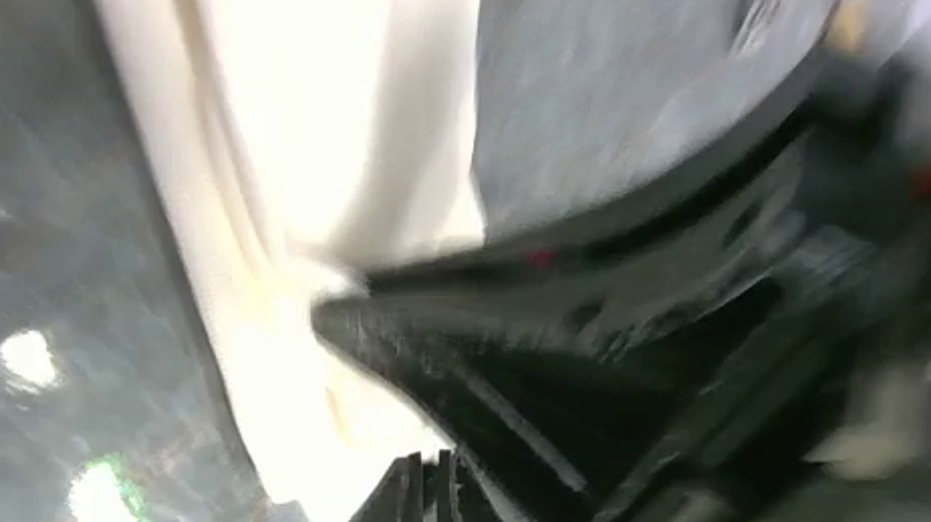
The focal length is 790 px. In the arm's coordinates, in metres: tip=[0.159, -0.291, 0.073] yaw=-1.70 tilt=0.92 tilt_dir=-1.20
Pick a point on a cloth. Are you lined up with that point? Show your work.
Cloth: pixel (293, 27)
Going straight down, the gripper lands at: (218, 368)
Error right in the picture ~ 0.029 m
Error up in the picture ~ 0.073 m
Picture right, in the arm's axes = (cos(yaw), sin(yaw)) = (cos(-1.70), sin(-1.70)) = (-0.129, -0.992)
Picture up, in the arm's axes = (-sin(yaw), cos(yaw)) = (0.992, -0.129)
Move = error right * picture right + error up * picture up = 0.029 * (-0.129, -0.992) + 0.073 * (0.992, -0.129) = (0.069, -0.038) m
Goal = tip + move = (0.159, -0.291) + (0.069, -0.038) = (0.228, -0.329) m
Distance to move = sqrt(0.069**2 + (-0.038)**2) = 0.079 m
Lined up (within 0.02 m)? 0.079 >= 0.02, so no
